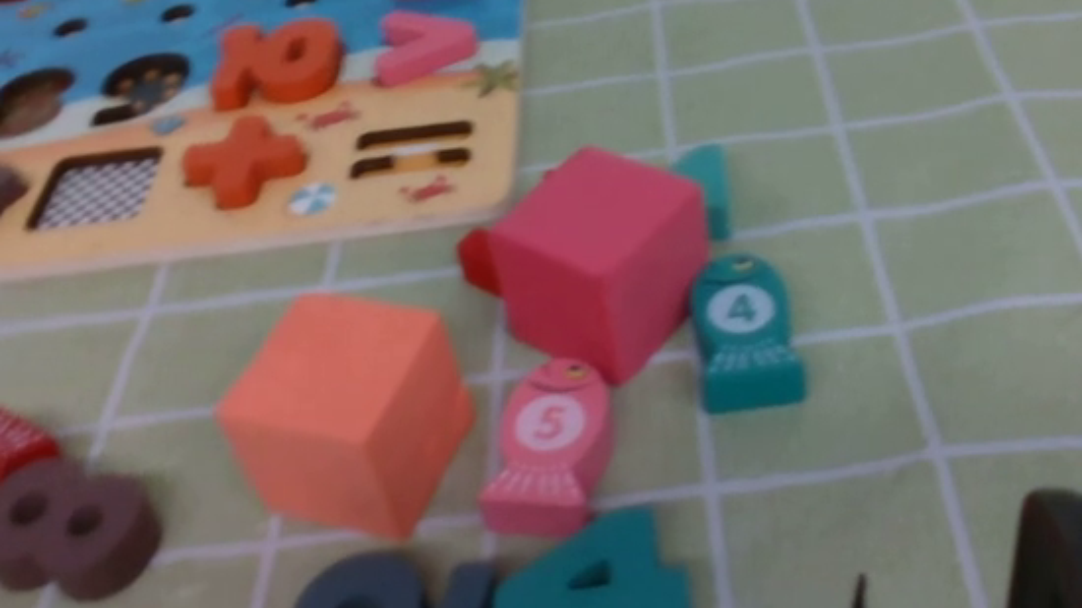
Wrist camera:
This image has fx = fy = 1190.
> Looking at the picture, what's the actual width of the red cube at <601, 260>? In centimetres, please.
6.0
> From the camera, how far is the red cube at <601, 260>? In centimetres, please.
26.3
